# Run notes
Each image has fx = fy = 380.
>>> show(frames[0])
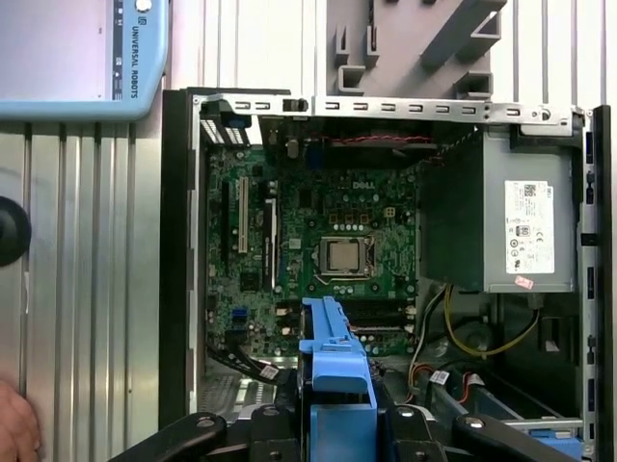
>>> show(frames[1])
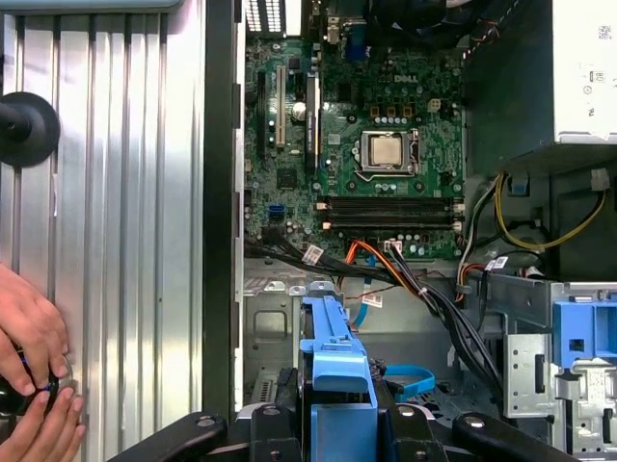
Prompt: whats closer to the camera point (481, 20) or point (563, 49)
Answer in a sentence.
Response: Point (563, 49) is closer to the camera.

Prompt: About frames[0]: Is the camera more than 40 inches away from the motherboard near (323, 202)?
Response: no

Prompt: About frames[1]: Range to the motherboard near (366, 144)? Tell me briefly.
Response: Approximately 16.4 inches.

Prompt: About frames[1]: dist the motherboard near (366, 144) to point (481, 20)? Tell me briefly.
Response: Approximately 6.3 inches.

